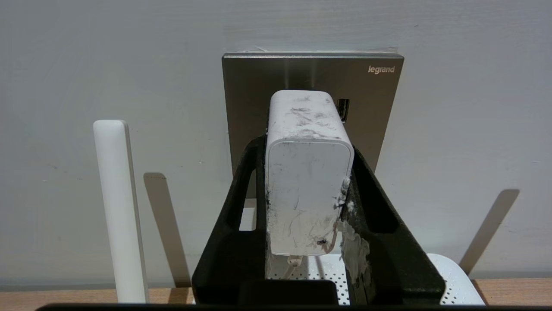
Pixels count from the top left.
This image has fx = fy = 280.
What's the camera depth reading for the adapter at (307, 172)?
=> 10.3 centimeters
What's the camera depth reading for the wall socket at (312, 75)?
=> 14.1 centimeters
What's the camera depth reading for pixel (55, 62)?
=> 14.2 centimeters
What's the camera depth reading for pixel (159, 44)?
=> 13.9 centimeters
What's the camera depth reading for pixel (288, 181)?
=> 10.4 centimeters
